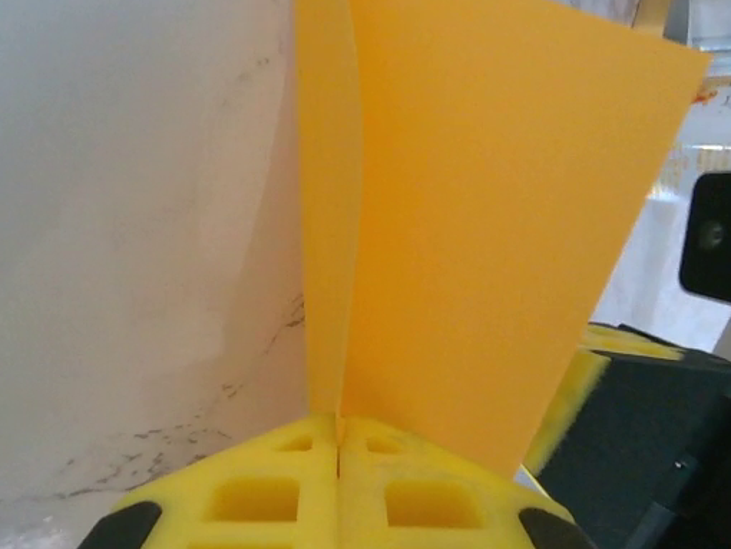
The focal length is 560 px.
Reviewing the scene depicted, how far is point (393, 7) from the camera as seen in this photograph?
11.4 cm

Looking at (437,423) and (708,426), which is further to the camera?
(708,426)

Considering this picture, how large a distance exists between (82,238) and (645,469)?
0.143 meters

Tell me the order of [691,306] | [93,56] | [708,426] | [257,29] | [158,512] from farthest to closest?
[691,306]
[708,426]
[257,29]
[93,56]
[158,512]

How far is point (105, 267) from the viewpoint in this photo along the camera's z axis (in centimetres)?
9.4

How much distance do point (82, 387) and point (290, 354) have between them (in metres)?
0.055

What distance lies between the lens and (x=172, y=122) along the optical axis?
100 millimetres

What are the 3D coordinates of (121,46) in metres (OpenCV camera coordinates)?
(-0.040, -0.038, 0.089)

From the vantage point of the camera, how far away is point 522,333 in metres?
0.118

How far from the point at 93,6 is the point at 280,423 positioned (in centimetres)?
10.0

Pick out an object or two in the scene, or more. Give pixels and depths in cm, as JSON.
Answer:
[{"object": "paper", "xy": [478, 217], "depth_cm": 11.5}]

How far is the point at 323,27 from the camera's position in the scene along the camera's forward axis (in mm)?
118

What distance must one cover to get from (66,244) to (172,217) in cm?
2.1

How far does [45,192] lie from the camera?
0.083 m

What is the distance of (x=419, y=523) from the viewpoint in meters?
0.073

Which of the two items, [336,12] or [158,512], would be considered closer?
[158,512]

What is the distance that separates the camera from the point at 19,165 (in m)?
0.079

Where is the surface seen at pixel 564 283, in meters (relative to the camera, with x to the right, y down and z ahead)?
(0.040, 0.002, 0.116)
